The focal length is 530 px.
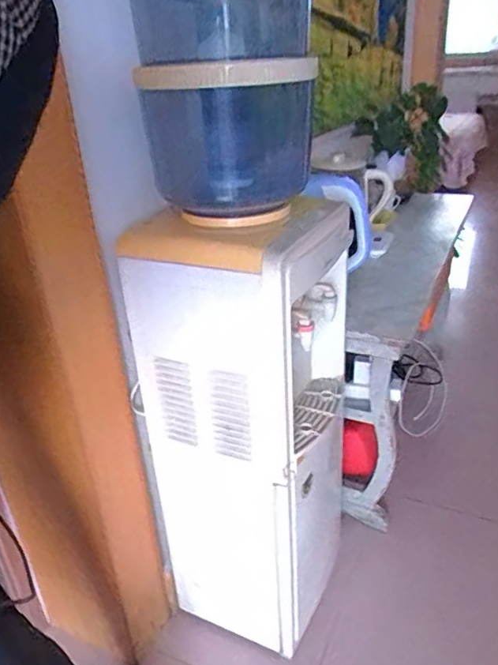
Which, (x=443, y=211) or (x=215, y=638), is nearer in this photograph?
(x=215, y=638)

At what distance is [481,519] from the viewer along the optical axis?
1.341 meters

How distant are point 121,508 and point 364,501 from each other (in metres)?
0.642

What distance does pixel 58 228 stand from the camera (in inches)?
28.09

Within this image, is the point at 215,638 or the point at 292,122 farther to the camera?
the point at 215,638

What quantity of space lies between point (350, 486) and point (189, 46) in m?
1.008

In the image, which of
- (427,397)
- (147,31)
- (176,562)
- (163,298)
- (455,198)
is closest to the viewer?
(147,31)

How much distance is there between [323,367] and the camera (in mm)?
1027

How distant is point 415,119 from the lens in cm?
172.4

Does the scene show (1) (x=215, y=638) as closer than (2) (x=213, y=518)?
No

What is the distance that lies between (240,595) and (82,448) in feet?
1.364

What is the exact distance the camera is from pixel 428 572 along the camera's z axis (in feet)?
4.469

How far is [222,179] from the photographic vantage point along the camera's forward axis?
739mm

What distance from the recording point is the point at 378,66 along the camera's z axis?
6.977 feet

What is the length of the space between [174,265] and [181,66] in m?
0.250

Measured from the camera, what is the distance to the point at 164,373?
2.717ft

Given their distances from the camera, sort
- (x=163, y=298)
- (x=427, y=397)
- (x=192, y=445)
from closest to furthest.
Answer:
(x=163, y=298)
(x=192, y=445)
(x=427, y=397)

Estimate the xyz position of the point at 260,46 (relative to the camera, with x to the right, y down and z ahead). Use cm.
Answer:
(1.3, -34.2, 64.3)

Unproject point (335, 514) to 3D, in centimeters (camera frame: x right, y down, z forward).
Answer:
(20.5, 43.6, 127.2)

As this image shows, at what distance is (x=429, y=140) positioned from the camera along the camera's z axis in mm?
1859

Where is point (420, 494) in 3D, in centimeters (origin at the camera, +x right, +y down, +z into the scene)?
(45.8, 43.2, 142.3)

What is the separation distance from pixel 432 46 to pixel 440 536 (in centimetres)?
196.8

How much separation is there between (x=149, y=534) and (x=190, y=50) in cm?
77.6
